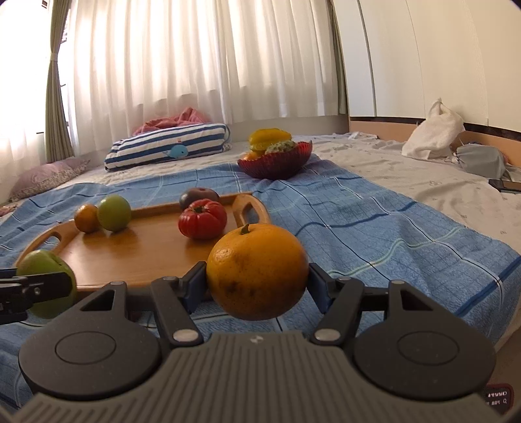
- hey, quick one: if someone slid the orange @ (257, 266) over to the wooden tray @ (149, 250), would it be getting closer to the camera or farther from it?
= farther
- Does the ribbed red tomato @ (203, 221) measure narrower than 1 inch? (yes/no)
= No
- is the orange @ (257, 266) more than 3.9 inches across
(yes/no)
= No
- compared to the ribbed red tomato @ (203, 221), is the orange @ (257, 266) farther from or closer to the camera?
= closer
